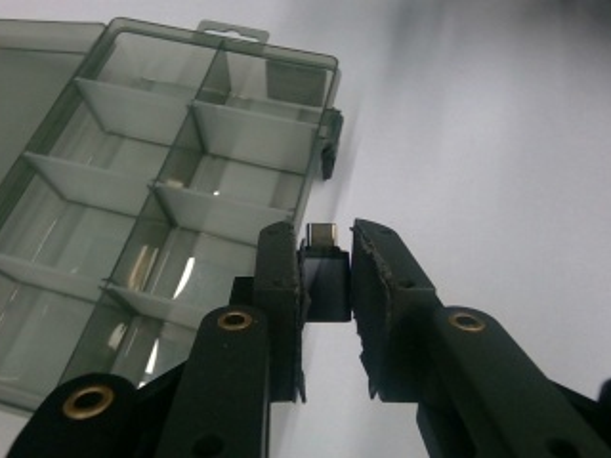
Prompt: Which has the larger distance to the camera, pixel (231, 86) or the small black adapter at pixel (323, 277)?
Response: pixel (231, 86)

Prompt: What's the z-distance of the box at pixel (123, 191) from the camera?
Response: about 19cm

Prompt: Does pixel (442, 136) lie farther from the camera than pixel (147, 325)? Answer yes or no.
Response: yes

Prompt: I want the depth gap: how far behind pixel (337, 130) is pixel (531, 176)?
Response: about 3cm

Prompt: what is distance of pixel (42, 373) to the camera
Response: about 18cm

Prompt: Please report the distance between the lens and pixel (16, 413).
Response: about 14cm

